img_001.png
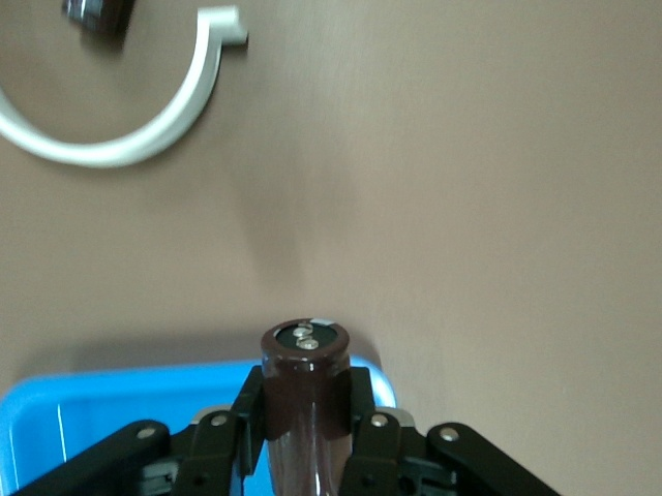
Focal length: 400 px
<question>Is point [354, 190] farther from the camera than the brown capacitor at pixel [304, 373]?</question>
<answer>Yes</answer>
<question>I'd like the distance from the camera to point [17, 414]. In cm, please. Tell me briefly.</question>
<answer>Point [17, 414] sits about 25.5 cm away.</answer>
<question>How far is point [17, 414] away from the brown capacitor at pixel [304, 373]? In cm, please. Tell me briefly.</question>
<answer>Just about 23.9 cm.</answer>
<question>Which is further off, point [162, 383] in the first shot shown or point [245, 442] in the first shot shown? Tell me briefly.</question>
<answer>Point [162, 383] in the first shot shown is further away.</answer>
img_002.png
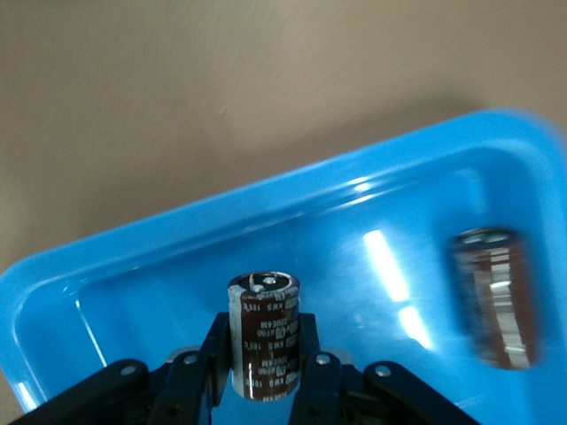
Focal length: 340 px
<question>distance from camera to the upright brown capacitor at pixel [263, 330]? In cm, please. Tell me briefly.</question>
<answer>Approximately 13.3 cm.</answer>
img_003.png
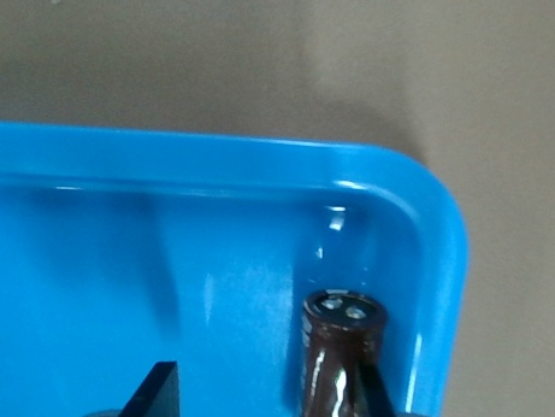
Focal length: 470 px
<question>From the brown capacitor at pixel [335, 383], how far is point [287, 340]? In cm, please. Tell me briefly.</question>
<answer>Roughly 3.1 cm.</answer>
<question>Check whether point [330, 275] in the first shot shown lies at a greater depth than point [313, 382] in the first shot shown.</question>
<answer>Yes</answer>
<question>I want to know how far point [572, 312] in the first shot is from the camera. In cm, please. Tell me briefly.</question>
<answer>Approximately 28.4 cm.</answer>
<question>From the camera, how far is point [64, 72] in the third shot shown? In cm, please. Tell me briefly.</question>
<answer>15.8 cm from the camera.</answer>
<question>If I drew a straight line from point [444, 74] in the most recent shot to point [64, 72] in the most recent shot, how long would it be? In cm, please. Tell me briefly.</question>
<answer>Close to 12.7 cm.</answer>
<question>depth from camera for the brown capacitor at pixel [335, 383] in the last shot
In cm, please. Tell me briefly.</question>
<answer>About 15.4 cm from the camera.</answer>
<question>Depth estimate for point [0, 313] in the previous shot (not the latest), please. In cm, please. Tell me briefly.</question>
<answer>It's about 14.7 cm away.</answer>
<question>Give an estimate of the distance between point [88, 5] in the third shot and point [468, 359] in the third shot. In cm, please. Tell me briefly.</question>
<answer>That's roughly 18.9 cm.</answer>
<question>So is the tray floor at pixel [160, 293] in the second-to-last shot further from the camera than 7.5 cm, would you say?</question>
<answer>Yes</answer>
